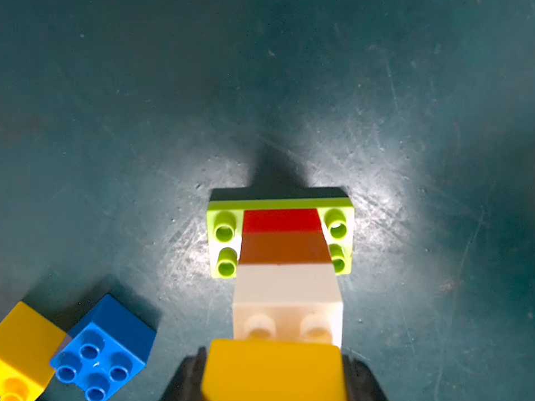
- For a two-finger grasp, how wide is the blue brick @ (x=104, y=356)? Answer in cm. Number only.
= 3.3
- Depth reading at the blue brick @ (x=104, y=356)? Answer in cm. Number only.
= 16.9
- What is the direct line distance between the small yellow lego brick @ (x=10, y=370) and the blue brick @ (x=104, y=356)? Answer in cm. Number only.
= 3.7
